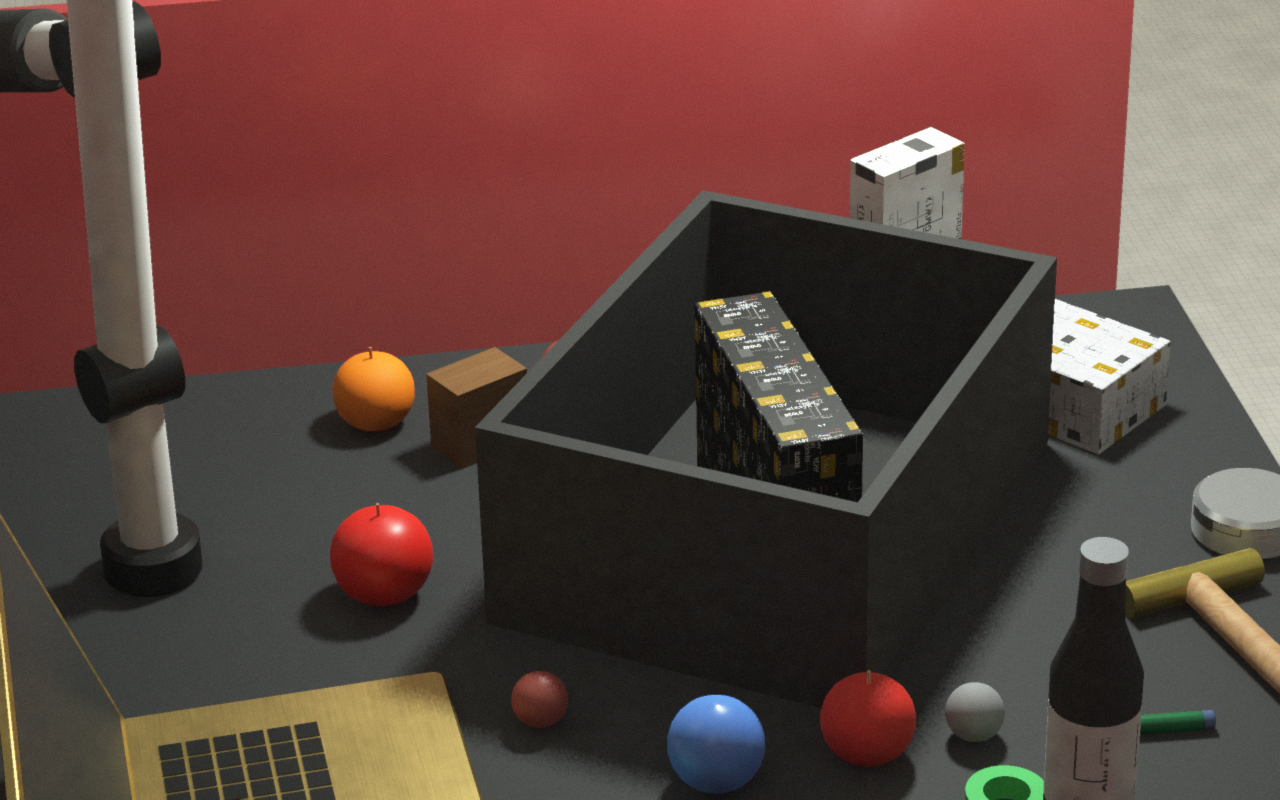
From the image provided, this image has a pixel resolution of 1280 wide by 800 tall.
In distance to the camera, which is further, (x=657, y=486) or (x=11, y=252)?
(x=11, y=252)

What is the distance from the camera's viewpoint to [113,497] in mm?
2494

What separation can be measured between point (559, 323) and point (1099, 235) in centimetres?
50.9

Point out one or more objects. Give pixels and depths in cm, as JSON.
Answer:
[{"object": "hammer", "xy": [1213, 603], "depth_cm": 229.3}, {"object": "bottle", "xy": [1095, 688], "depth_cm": 200.4}]

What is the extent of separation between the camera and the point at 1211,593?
7.550ft

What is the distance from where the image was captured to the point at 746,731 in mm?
2121

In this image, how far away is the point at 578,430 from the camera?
2385 mm

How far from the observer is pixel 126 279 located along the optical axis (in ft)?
7.354

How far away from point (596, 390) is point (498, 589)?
0.609ft

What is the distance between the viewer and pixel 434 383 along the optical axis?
2.508 meters

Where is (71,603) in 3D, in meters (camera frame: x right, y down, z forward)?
(-0.426, 0.153, 2.368)

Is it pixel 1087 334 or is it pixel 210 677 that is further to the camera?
pixel 1087 334

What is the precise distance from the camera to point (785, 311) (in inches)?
100.85

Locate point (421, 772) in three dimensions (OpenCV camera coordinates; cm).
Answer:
(-15.0, 25.5, 216.1)

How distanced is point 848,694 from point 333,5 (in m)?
0.873

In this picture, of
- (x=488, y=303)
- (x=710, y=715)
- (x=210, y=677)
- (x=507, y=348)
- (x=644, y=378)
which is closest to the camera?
(x=710, y=715)

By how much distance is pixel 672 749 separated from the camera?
2131 mm

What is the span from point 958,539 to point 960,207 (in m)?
0.376
